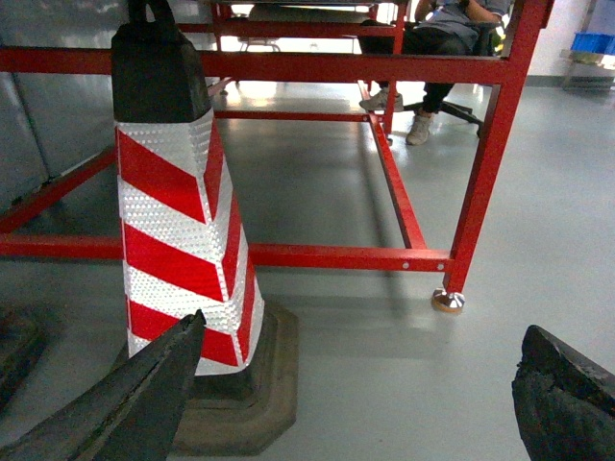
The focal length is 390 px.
Prompt: I'm trying to figure out if the spot at (586, 387) or the spot at (217, 307) is closer to the camera. Which? Reply in plain English.
Response: In this photo, of the spot at (586, 387) and the spot at (217, 307), the one closer to the camera is the spot at (586, 387).

Prompt: I'm trying to figure out if the spot at (157, 431) or the spot at (485, 206) is closer to the camera. Which? Reply in plain English.
Response: In this photo, of the spot at (157, 431) and the spot at (485, 206), the one closer to the camera is the spot at (157, 431).

Prompt: Where along the depth axis is the spot at (315, 410), counting from the camera, in cm? Reply in plain English.
Response: By my estimate, the spot at (315, 410) is 70.9 cm from the camera.

Prompt: How far away does the spot at (24, 405) sit from the point where this was shot, in cm? Reply in plain English.
Response: The camera depth at the spot at (24, 405) is 69.7 cm.

Prompt: Give the depth of the spot at (249, 392) relative to the camera. Give it in cm. Reply in plain English.
Response: The depth of the spot at (249, 392) is 67.8 cm.

